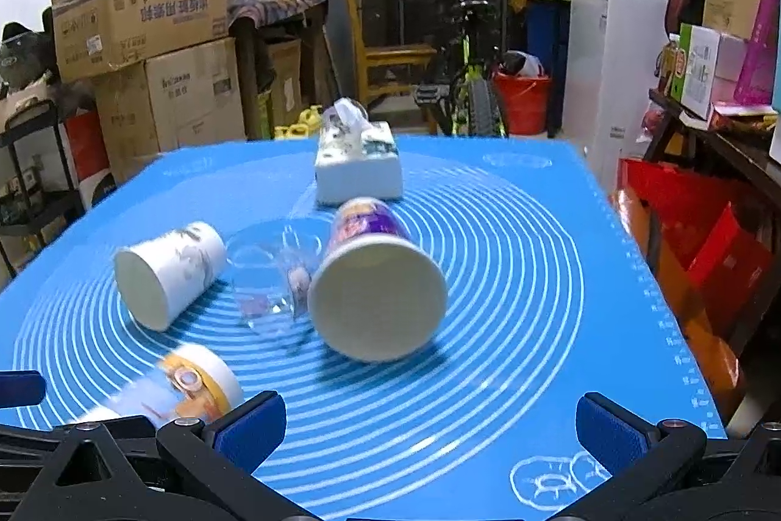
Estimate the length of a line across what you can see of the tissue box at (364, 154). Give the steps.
True size ≈ 8.5 cm
Edges: (316, 158), (397, 152)
Apparent size = √((397 − 316)² + (158 − 152)²) = 81 px
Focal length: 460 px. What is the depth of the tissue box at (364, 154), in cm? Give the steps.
Depth = focal length × true size ÷ apparent size = 460 × 8.5 ÷ 81 = 48.3 cm
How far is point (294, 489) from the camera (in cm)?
20.9
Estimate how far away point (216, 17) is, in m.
1.043
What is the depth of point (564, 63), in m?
1.908
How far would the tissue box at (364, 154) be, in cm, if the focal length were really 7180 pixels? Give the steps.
Depth = focal length × true size ÷ apparent size = 7180 × 8.5 ÷ 81 = 753.5 cm
